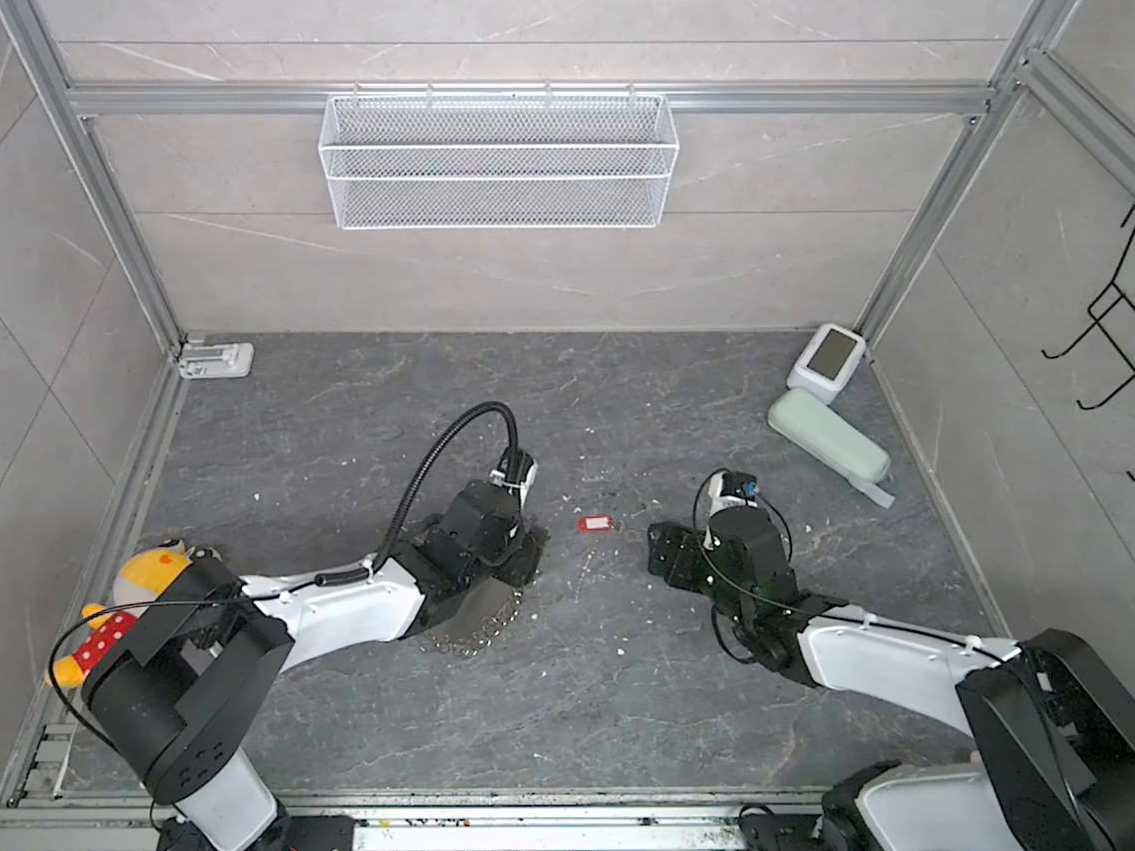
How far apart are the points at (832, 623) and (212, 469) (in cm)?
82.9
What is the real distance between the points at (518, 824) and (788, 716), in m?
0.334
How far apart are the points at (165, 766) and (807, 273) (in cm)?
112.3
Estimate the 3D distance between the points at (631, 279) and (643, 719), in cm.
67.0
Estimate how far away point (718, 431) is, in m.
1.113
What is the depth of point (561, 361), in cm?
120.6
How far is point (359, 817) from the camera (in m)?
0.781
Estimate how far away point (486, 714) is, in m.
0.844
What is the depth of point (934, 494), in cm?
109.7
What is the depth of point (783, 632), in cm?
66.2
